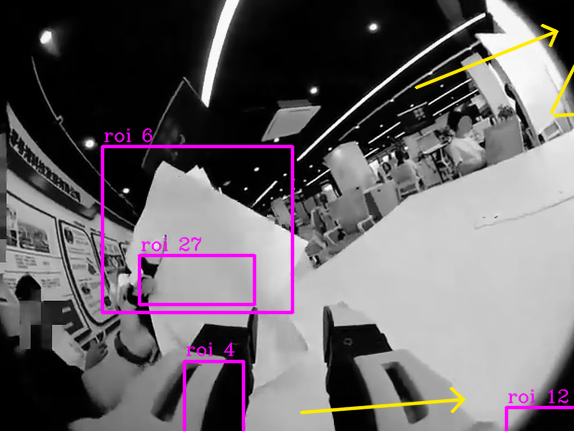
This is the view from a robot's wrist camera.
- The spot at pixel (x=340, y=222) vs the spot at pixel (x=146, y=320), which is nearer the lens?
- The spot at pixel (x=146, y=320)
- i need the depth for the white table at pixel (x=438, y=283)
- 211 mm
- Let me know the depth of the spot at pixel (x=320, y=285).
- 462 mm
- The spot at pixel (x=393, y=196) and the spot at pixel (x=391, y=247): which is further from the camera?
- The spot at pixel (x=393, y=196)
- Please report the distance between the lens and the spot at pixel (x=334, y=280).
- 449 mm
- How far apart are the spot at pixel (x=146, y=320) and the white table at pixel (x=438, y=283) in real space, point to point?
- 453 mm
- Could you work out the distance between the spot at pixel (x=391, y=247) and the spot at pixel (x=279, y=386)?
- 418 mm
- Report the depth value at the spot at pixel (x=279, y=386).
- 173 mm
